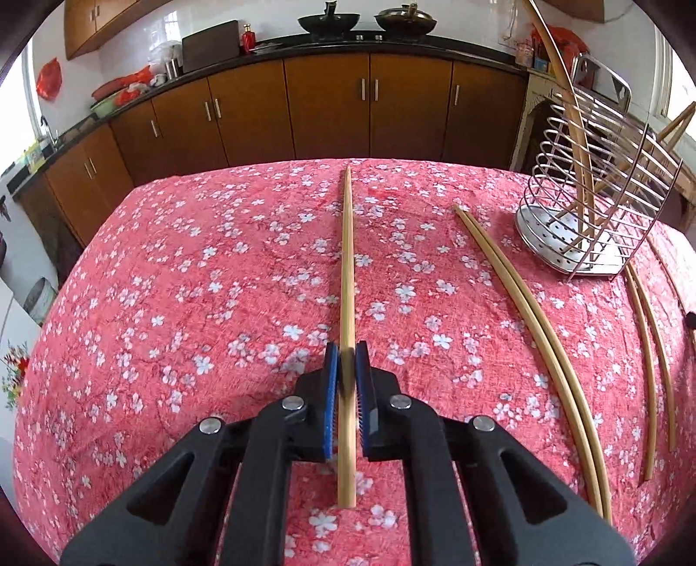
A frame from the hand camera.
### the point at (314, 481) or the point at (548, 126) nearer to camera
point at (314, 481)

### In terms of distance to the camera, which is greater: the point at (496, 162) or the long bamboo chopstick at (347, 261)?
point at (496, 162)

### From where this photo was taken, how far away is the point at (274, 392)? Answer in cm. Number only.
11.9

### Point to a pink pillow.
not in this picture

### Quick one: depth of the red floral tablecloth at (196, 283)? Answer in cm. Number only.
16.4

